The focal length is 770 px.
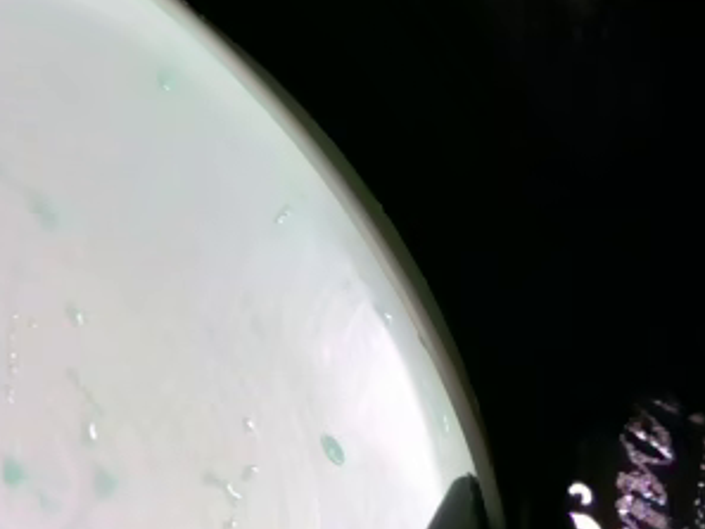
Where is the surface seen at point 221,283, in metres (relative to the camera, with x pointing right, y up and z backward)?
(-0.017, -0.003, -0.110)

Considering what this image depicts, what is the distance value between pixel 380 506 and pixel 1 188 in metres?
0.071

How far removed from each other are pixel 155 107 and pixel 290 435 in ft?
0.159

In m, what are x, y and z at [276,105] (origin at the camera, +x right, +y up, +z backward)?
(-0.009, 0.020, -0.101)

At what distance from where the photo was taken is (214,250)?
0.110 meters

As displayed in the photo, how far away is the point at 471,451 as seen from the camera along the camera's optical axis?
0.100 meters

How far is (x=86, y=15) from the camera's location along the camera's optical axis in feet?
0.353

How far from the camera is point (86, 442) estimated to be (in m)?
0.130

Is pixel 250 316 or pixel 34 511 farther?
pixel 34 511

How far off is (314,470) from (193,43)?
60mm

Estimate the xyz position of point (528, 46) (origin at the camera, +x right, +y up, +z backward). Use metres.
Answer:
(0.021, 0.026, -0.091)

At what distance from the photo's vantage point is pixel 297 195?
0.336ft

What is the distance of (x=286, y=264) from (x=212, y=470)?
0.119ft

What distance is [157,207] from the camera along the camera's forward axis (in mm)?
111

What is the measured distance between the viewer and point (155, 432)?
0.123 meters

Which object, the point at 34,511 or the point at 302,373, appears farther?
the point at 34,511

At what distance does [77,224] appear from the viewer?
0.386 ft

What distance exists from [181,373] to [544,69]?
0.067 meters

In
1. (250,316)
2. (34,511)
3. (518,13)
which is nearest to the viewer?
(518,13)

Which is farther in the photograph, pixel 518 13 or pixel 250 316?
pixel 250 316

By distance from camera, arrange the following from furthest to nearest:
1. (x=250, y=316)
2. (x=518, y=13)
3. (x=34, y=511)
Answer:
(x=34, y=511)
(x=250, y=316)
(x=518, y=13)

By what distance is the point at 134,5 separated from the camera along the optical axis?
10.4 centimetres
